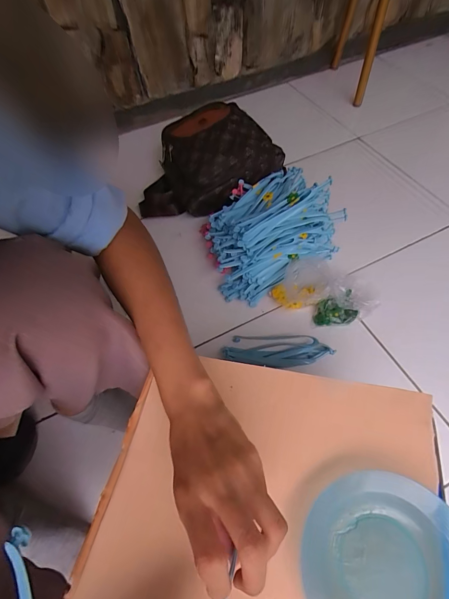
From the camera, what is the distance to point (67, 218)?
265 mm

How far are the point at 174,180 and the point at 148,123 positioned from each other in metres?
0.311

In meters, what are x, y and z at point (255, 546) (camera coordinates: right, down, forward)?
(0.017, 0.137, 0.167)

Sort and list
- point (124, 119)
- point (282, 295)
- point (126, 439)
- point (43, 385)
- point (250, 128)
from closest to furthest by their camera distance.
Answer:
point (43, 385)
point (126, 439)
point (282, 295)
point (250, 128)
point (124, 119)

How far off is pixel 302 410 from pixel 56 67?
105.5cm

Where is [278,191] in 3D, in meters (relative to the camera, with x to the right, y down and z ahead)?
(0.112, -0.221, 0.658)

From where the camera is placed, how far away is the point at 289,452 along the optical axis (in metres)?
0.294

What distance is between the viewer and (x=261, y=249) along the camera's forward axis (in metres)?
0.616

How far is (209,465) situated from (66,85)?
1.069m

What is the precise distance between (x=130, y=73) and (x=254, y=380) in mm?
959

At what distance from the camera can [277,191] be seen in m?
0.667

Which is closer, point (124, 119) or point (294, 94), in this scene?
point (124, 119)

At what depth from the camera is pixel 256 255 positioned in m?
0.613

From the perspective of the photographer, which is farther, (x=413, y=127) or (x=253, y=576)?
(x=413, y=127)

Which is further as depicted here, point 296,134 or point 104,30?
point 296,134

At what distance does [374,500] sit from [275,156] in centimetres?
67.4

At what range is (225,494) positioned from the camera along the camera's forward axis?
193 millimetres

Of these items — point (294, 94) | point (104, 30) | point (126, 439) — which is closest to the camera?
point (126, 439)

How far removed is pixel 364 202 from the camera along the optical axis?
91.2 centimetres

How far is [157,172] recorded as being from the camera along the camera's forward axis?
1.026 m

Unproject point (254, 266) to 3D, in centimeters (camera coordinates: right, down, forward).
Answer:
(6.0, -6.4, 63.0)

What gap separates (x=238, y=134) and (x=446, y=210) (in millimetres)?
580

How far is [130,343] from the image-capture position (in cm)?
30.0
